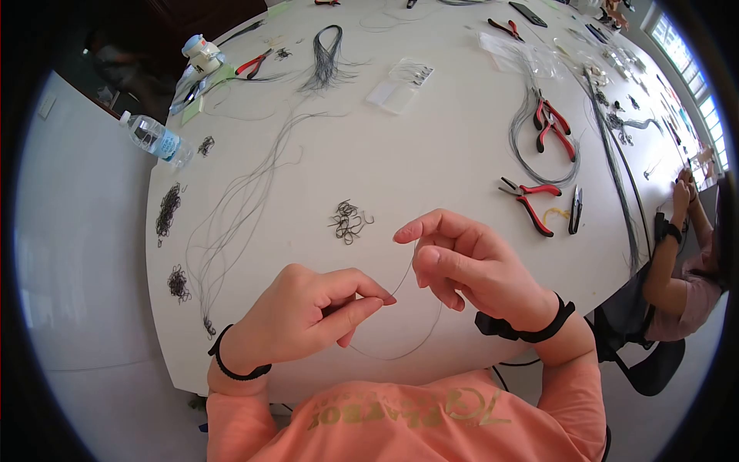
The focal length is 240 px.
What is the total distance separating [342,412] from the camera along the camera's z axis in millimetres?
186

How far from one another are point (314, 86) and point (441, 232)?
14.79 inches

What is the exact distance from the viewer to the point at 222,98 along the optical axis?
1.398 ft

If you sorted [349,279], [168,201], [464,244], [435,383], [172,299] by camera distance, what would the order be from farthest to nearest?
[168,201] → [172,299] → [435,383] → [464,244] → [349,279]

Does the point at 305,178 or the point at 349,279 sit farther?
the point at 305,178

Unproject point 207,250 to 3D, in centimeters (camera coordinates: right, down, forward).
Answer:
(-30.7, 3.6, 35.2)

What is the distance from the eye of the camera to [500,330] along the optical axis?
23.1cm

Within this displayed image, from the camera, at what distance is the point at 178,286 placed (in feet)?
1.097

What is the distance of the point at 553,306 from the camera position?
175 millimetres

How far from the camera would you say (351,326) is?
0.559 feet

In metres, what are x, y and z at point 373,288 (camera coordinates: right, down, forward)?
(-0.001, 0.045, 0.180)

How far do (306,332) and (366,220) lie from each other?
0.674 feet

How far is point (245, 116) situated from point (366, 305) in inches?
17.59

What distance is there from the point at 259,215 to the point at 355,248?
0.558 feet

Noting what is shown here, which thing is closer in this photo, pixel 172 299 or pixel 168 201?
pixel 172 299

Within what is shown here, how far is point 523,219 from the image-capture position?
306 mm

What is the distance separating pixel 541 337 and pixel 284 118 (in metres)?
0.514

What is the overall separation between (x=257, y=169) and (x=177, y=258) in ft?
0.845

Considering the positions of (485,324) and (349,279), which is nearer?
(349,279)

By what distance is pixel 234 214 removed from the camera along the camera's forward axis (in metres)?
0.359

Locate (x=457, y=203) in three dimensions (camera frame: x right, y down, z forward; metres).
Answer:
(0.118, -0.038, 0.321)

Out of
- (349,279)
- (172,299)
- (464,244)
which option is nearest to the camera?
(349,279)

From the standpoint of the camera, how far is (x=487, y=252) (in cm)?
17.6
